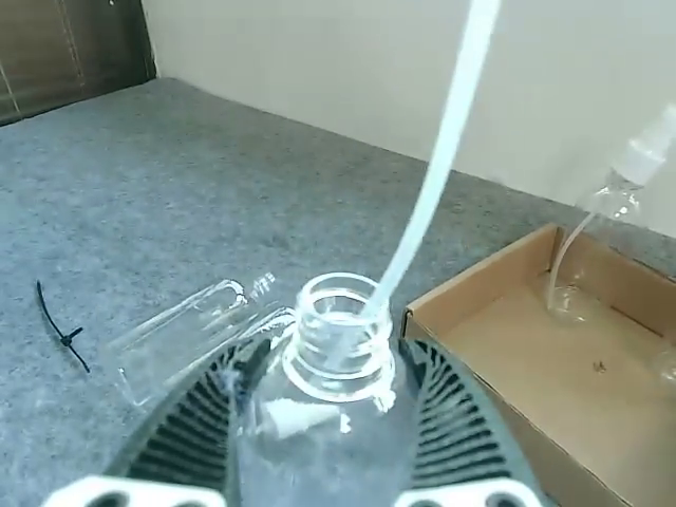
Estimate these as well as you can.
Operator: Could you estimate how far the uncapped bottle at (185, 332) is from the camera?
Robot: I'd say 31.1 cm.
Operator: Which is closest to the camera between the spot at (640, 79) and the spot at (165, 91)?
Robot: The spot at (640, 79).
Operator: Hey, which is nearer the camera, the cardboard box at (496, 317) or the spot at (515, 193)?
Robot: That's the cardboard box at (496, 317).
Operator: How much more depth does the spot at (11, 326) have than the spot at (98, 439)?
Robot: The gap is 6.2 cm.
Operator: So how far away from us is the spot at (279, 83) in this picture?
Robot: Approximately 57.9 cm.
Operator: Could you tell me how far apart the spot at (515, 193) and the spot at (11, 326) really are?
Robot: It's about 42.0 cm.
Operator: Tell me the distance from the viewpoint to the spot at (285, 206).
Robot: It's roughly 43.2 cm from the lens.
